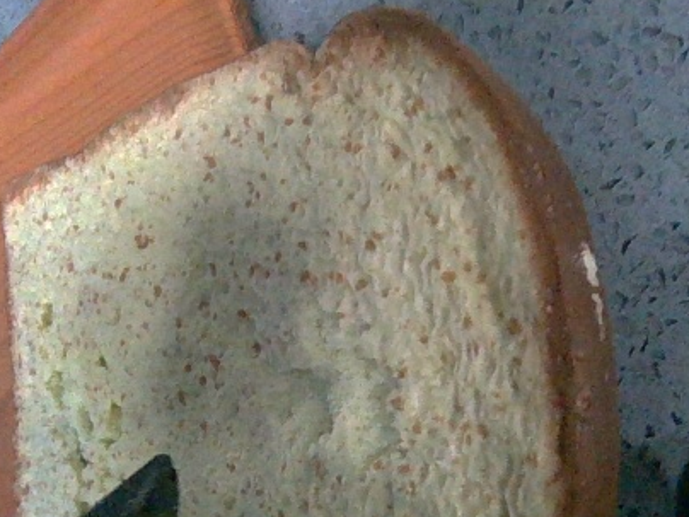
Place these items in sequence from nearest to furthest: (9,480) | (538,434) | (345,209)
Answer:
1. (538,434)
2. (345,209)
3. (9,480)

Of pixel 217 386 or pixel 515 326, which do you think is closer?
pixel 515 326

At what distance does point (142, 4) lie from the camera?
180 millimetres

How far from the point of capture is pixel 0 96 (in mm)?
208

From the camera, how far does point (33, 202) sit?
0.159 meters

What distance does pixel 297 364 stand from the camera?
3.92 inches

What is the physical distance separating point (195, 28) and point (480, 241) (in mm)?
115

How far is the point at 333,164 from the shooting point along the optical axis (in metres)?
0.098

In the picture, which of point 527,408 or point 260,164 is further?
point 260,164

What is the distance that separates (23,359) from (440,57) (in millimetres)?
123

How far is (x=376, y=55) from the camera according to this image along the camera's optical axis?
94mm

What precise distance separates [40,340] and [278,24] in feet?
0.290

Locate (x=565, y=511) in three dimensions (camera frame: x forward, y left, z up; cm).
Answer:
(7.2, -2.5, -2.8)

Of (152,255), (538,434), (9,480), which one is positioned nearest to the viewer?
(538,434)

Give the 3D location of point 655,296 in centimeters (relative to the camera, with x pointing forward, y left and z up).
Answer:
(10.4, -4.9, -0.6)

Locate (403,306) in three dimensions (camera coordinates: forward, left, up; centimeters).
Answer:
(8.8, -0.8, -0.6)

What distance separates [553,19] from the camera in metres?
0.121

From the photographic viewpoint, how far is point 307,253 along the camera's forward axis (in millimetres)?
100

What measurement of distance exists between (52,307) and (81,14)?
8.5cm

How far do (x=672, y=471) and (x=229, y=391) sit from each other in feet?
0.231

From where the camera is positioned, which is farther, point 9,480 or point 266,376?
point 9,480

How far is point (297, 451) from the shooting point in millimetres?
98

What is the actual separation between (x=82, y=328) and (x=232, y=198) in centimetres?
5.1
